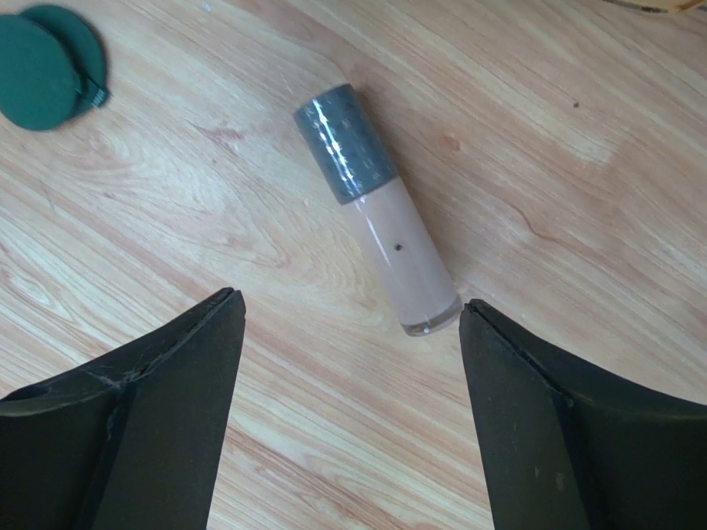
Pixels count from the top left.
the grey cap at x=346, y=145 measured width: 2.9 cm
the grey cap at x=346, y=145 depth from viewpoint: 21.3 cm
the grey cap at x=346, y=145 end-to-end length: 4.6 cm
